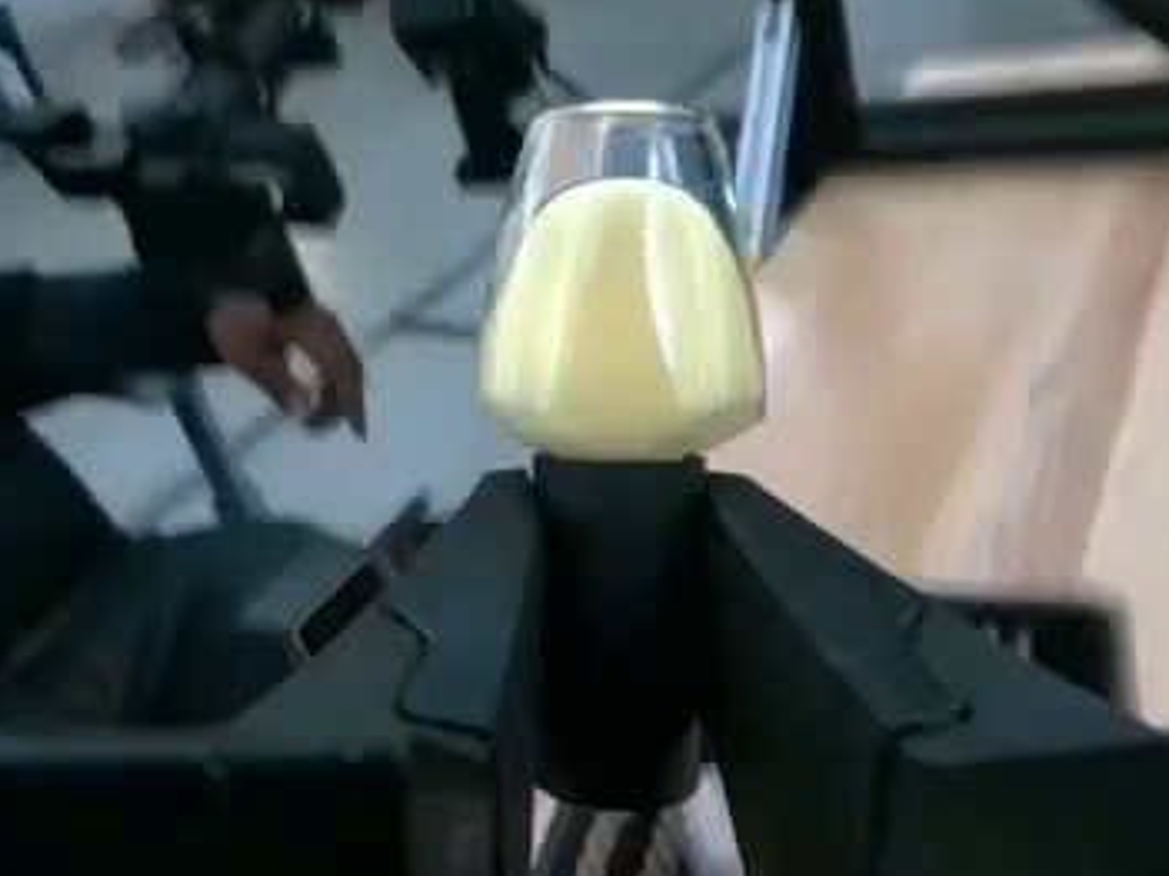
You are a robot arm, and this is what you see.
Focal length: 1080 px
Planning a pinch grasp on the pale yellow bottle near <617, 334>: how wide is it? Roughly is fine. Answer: 2 centimetres
